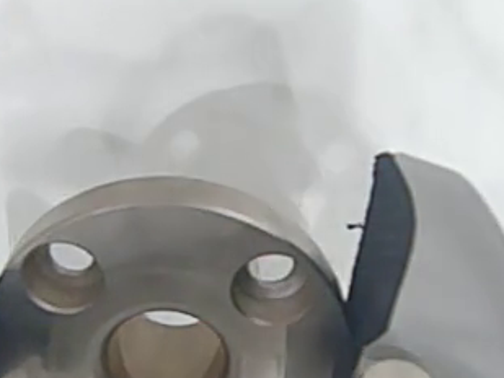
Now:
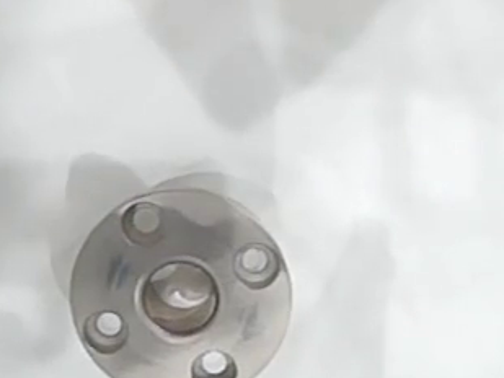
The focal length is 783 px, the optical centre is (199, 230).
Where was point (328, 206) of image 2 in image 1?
[366, 78]
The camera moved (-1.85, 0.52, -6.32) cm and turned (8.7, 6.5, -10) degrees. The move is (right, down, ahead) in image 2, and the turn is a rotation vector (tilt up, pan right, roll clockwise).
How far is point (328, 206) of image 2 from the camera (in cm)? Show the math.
In image 1: (366, 78)
Lens distortion: small
Corrected for the turn = (366, 78) rotated by (-8.7, -6.5, 10) degrees = (286, 222)
Shift in x = 286 - 328 = -42 px
Pixels from centre = 286 - 199 = 87 px
Depth = (focal length · move right - pixels from centre · move ahead) / shift = (783 · (-1.85) - 87 · (-6.32)) / (-42) = (-1448.55 - (-549.84)) / (-42) = -898.71 / (-42) = 21.4 cm
